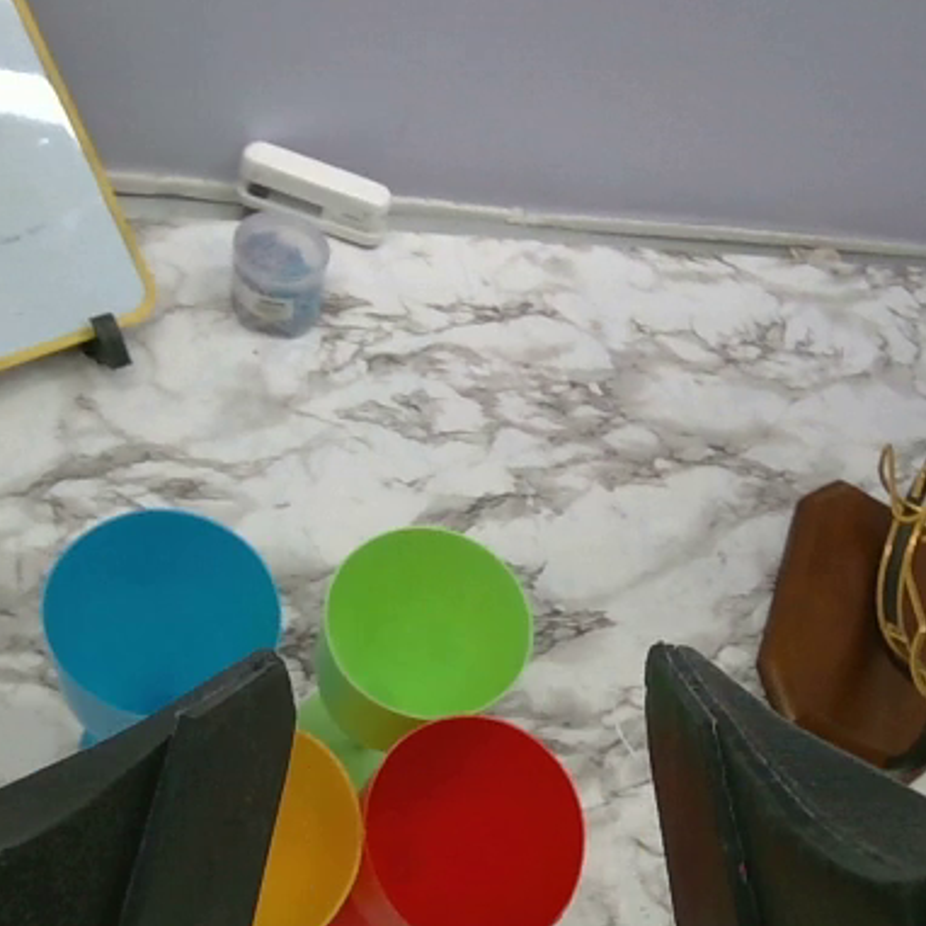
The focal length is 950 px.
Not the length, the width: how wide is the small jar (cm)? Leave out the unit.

5.4

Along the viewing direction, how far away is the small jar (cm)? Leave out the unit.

58.9

